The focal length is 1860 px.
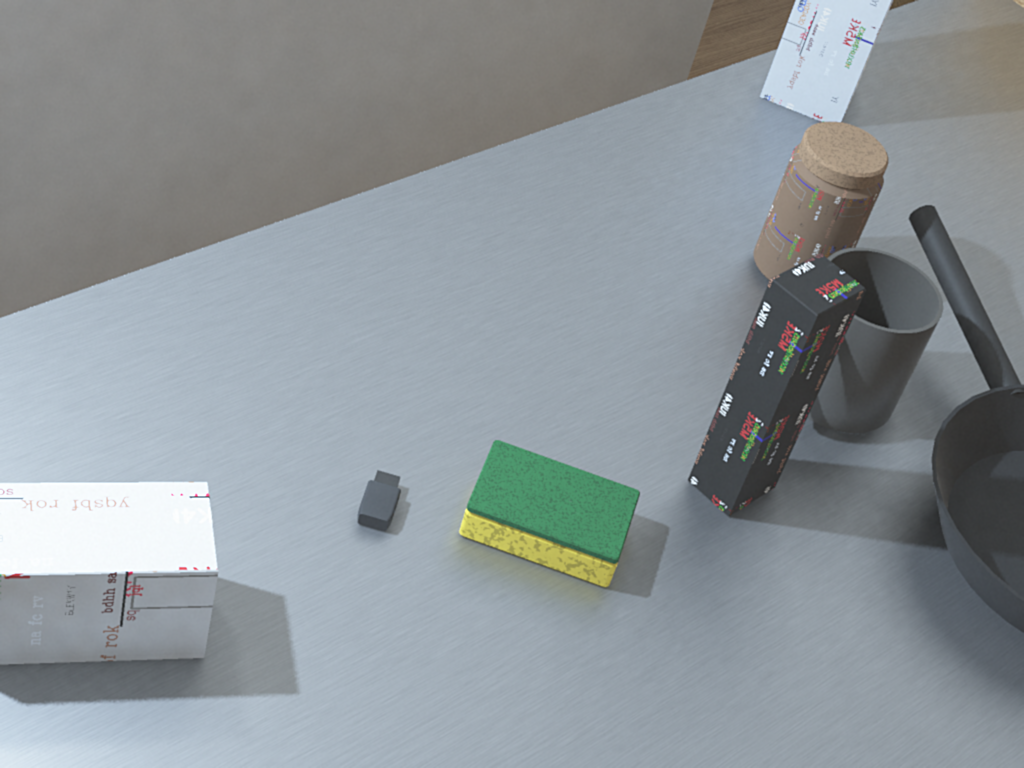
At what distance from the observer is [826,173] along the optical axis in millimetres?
1343

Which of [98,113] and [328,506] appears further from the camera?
[98,113]

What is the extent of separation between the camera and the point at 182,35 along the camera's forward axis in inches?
63.81

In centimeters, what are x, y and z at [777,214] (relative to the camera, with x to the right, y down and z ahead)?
(19.9, -12.7, 139.1)

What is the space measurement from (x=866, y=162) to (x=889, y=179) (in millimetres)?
217

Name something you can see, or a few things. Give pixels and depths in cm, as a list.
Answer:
- mug [875, 350]: 126.4 cm
- jar [822, 197]: 135.2 cm

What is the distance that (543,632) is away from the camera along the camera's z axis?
1.128 metres

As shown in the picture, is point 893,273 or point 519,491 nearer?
point 519,491

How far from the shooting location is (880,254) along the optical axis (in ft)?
4.315

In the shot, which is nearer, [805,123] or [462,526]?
[462,526]

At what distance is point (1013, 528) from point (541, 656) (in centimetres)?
37.2

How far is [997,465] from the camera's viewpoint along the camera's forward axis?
1.322 metres

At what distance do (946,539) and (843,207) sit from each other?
26.2 cm

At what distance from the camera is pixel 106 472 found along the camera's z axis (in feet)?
3.753

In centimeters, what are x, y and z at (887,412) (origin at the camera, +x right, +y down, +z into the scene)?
(26.7, 2.0, 132.1)

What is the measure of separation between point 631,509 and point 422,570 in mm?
140

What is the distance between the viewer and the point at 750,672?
3.742 ft

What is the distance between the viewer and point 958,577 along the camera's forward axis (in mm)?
1239
